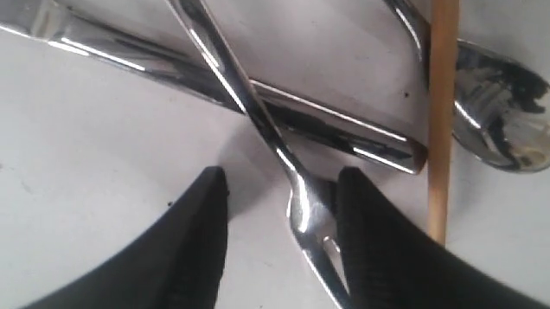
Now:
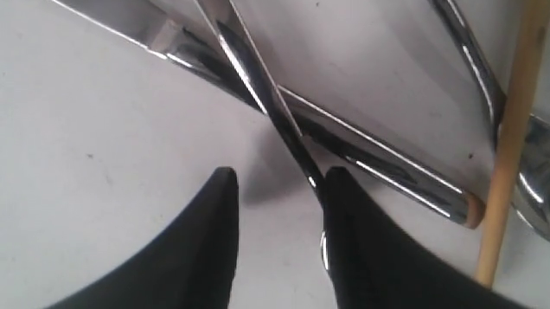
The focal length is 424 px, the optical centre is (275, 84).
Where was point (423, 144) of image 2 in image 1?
[355, 90]
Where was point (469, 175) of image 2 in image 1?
[407, 113]
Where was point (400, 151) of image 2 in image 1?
[333, 101]
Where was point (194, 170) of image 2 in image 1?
[117, 160]
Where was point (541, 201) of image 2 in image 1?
[480, 126]
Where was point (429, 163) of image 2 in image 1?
[365, 108]
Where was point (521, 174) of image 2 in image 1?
[456, 102]
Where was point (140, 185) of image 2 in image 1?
[61, 186]
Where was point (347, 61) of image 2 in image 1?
[259, 15]
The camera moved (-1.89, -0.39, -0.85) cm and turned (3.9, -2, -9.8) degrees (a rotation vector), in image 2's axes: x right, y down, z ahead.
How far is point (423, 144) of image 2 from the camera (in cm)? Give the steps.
Same point in image 1: (355, 90)
Lens distortion: small
Without the rotation = (355, 90) rotated by (-3.9, 2, 9.8) degrees = (366, 134)
Shift in x = 366 − 423 = -57 px
Pixels from centre = 366 − 275 = 91 px
Depth = (focal length × move right − pixels from centre × move ahead) ÷ shift = (424 × (-1.89) − 91 × (-0.85)) ÷ (-57) = (-801.36 − (-77.35)) ÷ (-57) = -724.01 ÷ (-57) = 12.7 cm
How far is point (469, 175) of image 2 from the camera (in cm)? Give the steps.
Same point in image 1: (407, 113)
Lens distortion: small
Without the rotation = (407, 113) rotated by (-3.9, 2, 9.8) degrees = (415, 166)
Shift in x = 415 − 469 = -54 px
Pixels from centre = 415 − 275 = 140 px
Depth = (focal length × move right − pixels from centre × move ahead) ÷ shift = (424 × (-1.89) − 140 × (-0.85)) ÷ (-54) = (-801.36 − (-119)) ÷ (-54) = -682.36 ÷ (-54) = 12.6 cm
